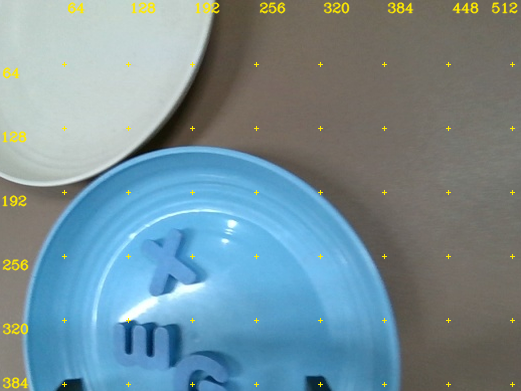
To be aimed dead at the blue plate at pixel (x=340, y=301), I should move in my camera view up.
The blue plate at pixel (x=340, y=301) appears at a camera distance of 18 cm.
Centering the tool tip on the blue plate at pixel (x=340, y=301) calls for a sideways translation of 7 cm to the right.
